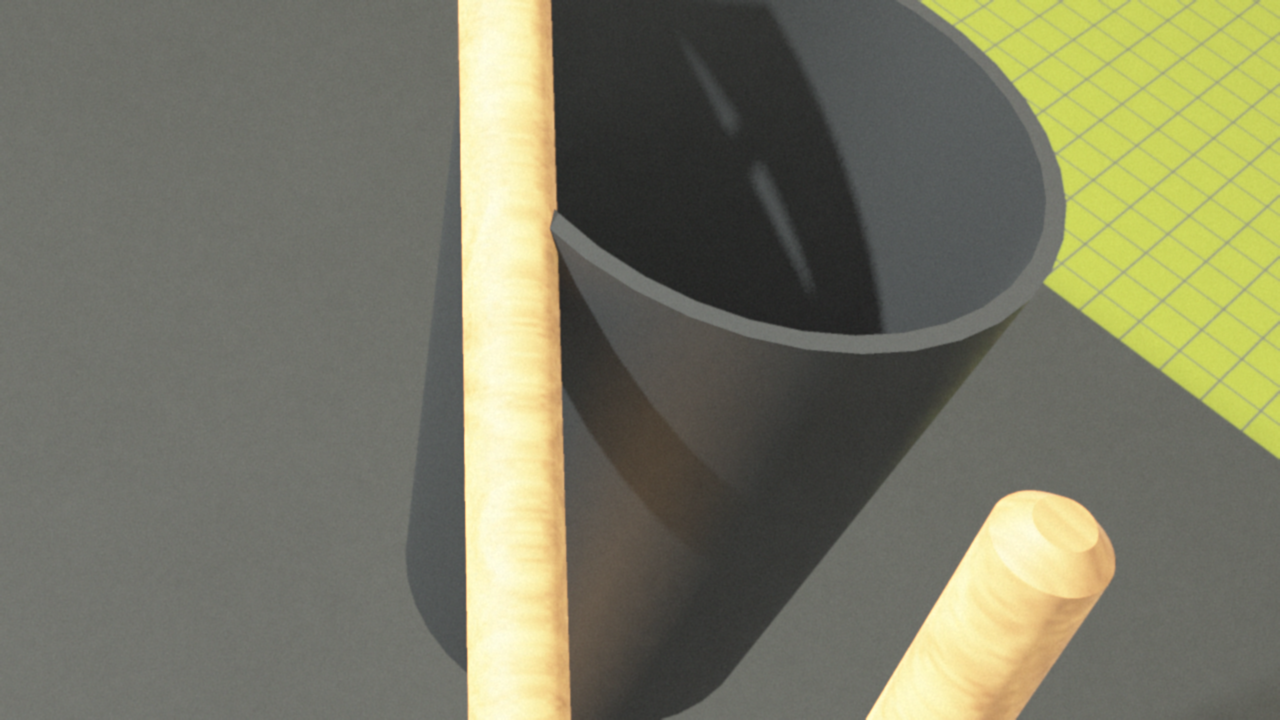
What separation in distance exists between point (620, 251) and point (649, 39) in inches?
1.59

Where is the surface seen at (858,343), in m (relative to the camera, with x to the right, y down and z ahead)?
(0.027, -0.002, 0.271)

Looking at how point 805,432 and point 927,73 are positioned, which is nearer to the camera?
point 805,432

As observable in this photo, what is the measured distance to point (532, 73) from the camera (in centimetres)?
27.5

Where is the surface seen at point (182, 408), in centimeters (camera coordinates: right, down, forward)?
(-12.8, 1.4, 62.2)

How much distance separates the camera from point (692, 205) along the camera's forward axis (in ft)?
1.16

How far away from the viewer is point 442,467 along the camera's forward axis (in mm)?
324

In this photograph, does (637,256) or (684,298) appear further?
(637,256)

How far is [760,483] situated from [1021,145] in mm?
63

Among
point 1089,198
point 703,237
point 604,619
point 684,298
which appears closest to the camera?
point 684,298

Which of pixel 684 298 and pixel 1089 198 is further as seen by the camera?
pixel 1089 198

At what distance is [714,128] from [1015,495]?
210 millimetres

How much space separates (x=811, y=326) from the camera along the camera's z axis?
0.35 m

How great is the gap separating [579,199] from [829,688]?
11.80 inches

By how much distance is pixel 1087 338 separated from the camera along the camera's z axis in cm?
74.8

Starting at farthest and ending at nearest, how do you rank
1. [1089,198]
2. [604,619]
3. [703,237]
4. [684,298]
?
[1089,198] → [703,237] → [604,619] → [684,298]

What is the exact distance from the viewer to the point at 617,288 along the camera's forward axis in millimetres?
268

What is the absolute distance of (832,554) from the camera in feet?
2.13

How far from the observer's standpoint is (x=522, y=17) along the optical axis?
0.907ft

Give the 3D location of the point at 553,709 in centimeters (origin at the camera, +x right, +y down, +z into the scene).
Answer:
(-1.0, 4.0, 25.1)

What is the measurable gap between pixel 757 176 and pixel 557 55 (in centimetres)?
4.2

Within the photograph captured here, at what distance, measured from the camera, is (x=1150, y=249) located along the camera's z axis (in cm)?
214.1

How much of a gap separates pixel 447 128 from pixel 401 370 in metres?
0.11
